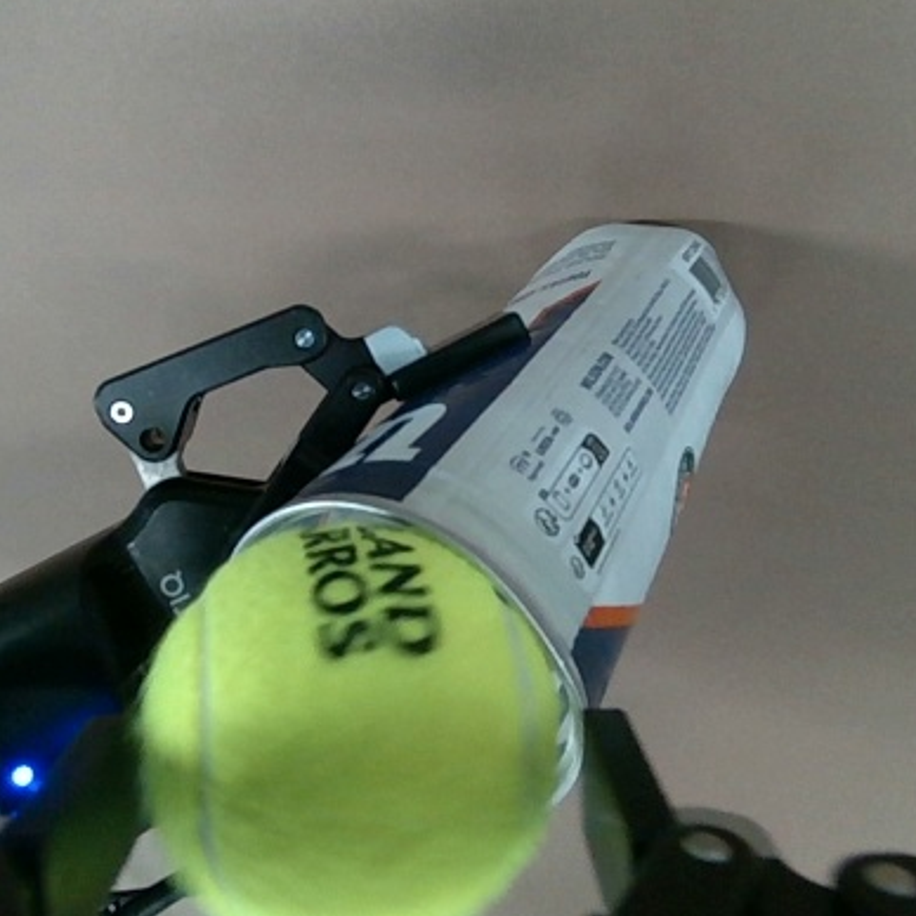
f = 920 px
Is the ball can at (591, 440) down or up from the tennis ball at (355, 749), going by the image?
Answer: Up.
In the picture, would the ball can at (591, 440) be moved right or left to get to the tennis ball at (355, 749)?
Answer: Left.
